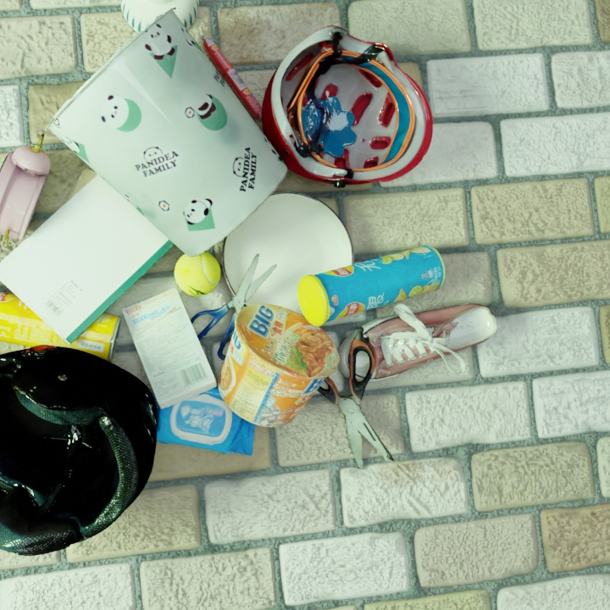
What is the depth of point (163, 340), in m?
1.07
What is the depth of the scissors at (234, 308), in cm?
109.9
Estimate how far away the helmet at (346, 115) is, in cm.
110.3
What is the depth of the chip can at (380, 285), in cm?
109.5
